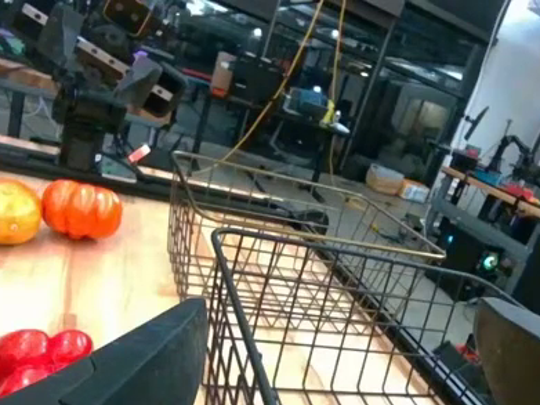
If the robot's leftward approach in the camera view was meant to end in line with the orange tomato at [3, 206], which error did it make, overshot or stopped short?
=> stopped short
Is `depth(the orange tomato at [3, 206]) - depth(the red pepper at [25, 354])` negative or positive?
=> positive
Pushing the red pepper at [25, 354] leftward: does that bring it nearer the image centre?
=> no
